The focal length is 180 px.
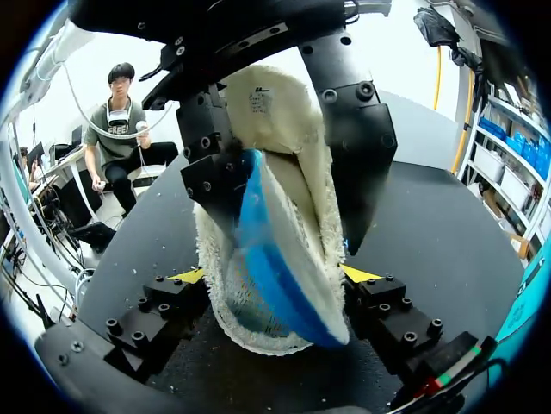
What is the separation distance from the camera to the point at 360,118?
5.2 centimetres

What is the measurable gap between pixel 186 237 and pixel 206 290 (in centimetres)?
8.7

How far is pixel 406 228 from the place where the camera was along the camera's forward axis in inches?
6.62

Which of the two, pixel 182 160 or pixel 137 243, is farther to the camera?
pixel 182 160

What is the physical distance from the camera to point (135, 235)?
0.493 ft

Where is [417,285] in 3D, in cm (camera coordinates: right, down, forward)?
(12.1, 7.0, 11.1)

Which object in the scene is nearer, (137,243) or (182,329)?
(182,329)

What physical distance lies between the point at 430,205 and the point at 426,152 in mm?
204

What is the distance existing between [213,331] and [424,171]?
453 millimetres

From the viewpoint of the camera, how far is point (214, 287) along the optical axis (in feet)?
0.259

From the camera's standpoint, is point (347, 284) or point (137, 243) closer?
point (347, 284)

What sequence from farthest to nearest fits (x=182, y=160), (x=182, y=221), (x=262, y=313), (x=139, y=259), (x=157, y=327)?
(x=182, y=160)
(x=182, y=221)
(x=139, y=259)
(x=262, y=313)
(x=157, y=327)

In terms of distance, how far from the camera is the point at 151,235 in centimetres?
15.4

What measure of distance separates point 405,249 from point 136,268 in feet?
0.839

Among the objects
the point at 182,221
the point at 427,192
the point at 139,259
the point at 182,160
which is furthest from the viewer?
the point at 182,160

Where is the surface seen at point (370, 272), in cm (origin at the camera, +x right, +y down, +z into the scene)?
(7.7, 5.6, 12.9)

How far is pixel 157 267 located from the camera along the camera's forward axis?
0.409ft

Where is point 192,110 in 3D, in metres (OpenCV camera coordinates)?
(-0.041, -0.045, 0.072)

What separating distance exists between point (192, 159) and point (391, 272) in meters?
0.167

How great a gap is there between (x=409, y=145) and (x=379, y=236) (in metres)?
0.283

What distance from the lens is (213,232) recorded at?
8.6cm

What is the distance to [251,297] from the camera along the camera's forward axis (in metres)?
0.074

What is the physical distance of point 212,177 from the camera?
7.6 cm
